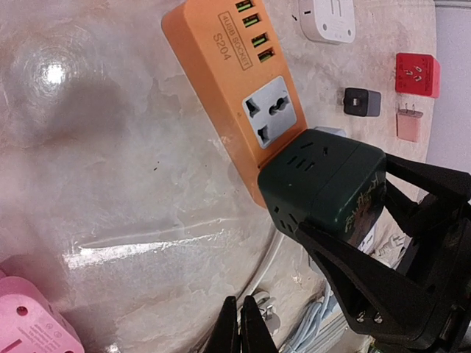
Q1. How far away does the pink charger at (33, 327) sit from the point where this was shot? No need to be exact.
A1. 8 centimeters.

Q2. Lining up with the black adapter at (324, 182) — what's the left/right and up/down move for the gripper? No need to be exact.
A2. 4 centimeters right, then 3 centimeters up.

Q3. Aligning with the orange socket strip at (224, 43). Lateral correction? Vertical correction? No need to be exact.
A3. 1 centimeter left, then 9 centimeters up.

